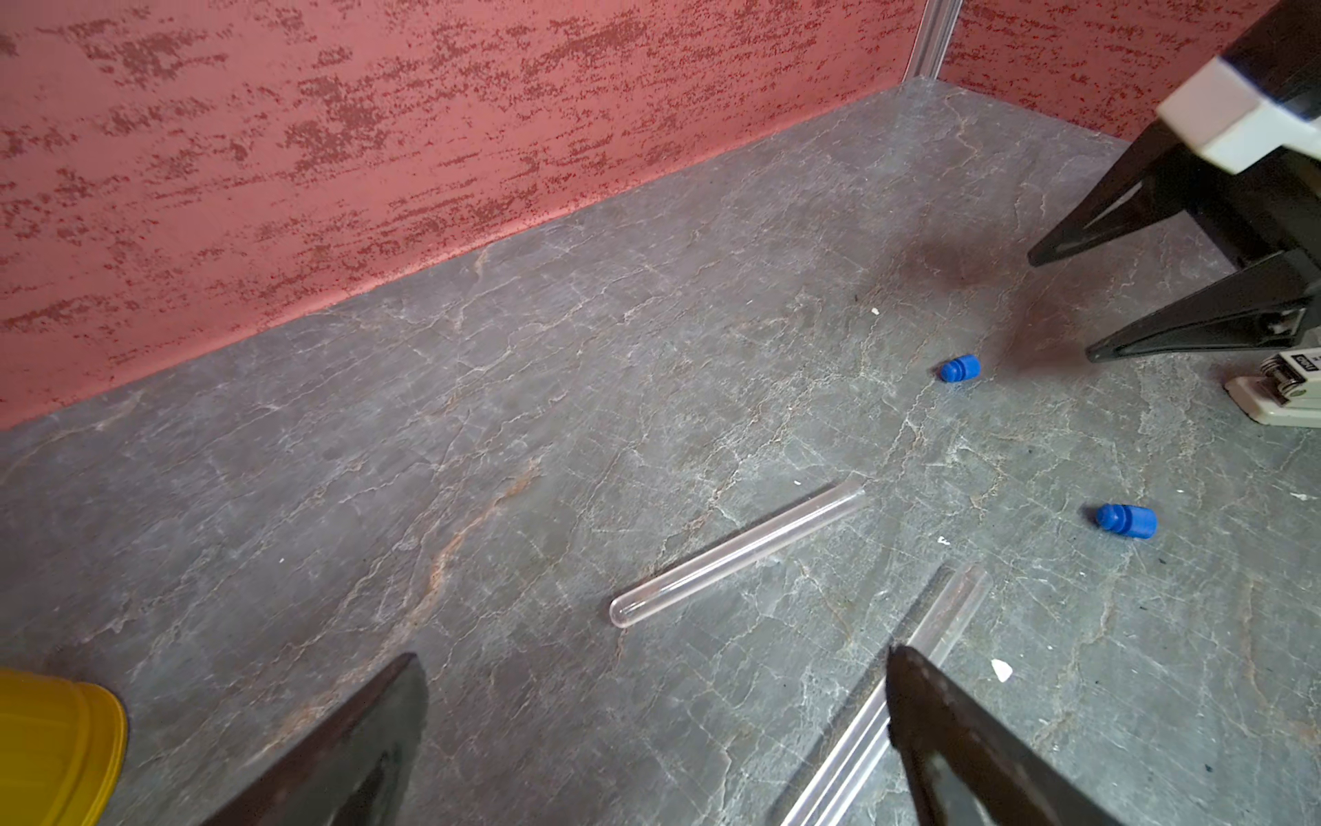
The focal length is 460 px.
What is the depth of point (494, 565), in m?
0.254
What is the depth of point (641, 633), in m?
0.231
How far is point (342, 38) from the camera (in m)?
0.325
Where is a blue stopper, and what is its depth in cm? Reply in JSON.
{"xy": [1130, 520], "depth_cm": 24.5}
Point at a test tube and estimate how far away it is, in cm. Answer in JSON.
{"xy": [832, 503], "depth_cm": 26.3}
